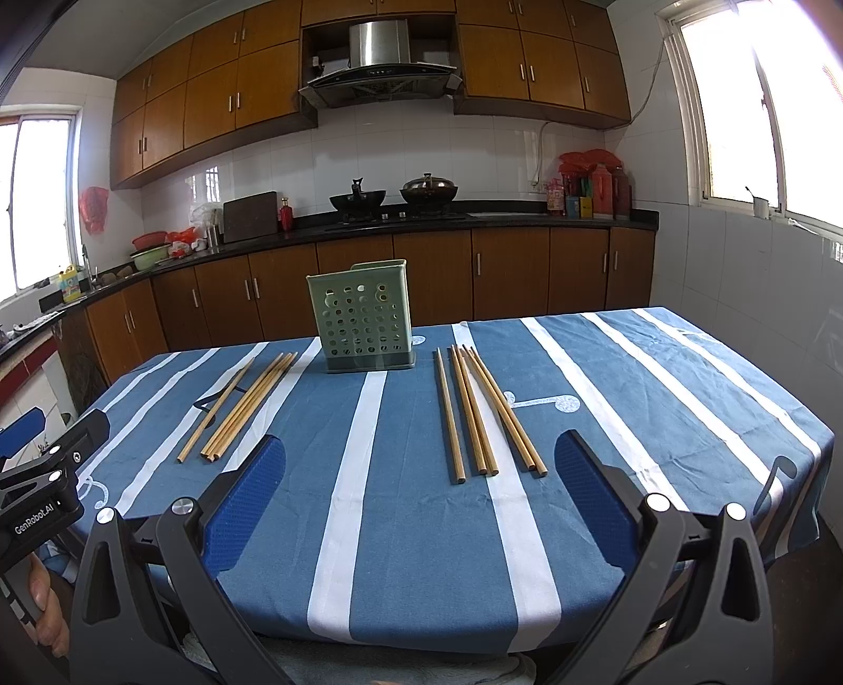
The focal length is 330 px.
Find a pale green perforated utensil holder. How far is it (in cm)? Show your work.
Position in the image: (361, 307)
Edge pixels: (317, 322), (409, 313)
Size in pixels = sqrt((409 - 317)^2 + (322 - 313)^2) = 92 px
True size: about 12.8 cm
Depth = focal length * true size / size in pixels = 330 * 12.8 / 92 = 45.9 cm
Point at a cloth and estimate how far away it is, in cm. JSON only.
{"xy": [367, 548], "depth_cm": 19.9}
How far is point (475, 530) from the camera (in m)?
0.208
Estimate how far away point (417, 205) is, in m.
1.660
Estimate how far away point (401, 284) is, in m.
0.406
